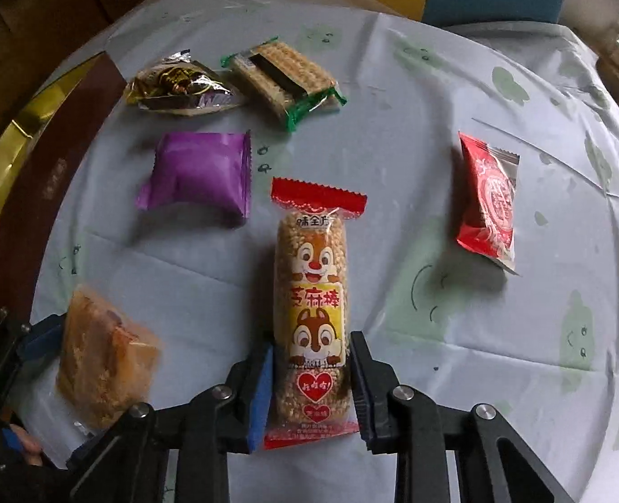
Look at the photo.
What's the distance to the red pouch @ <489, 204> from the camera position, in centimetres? About 12.7 centimetres.
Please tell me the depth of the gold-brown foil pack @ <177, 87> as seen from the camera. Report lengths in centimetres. Depth: 15.4 centimetres.
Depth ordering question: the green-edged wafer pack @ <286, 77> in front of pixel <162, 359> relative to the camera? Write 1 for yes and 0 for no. 0
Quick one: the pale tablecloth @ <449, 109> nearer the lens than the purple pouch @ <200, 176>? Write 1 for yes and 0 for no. 0
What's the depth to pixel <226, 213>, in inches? Approximately 5.9 inches.
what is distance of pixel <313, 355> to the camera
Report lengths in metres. 0.099 metres or so.
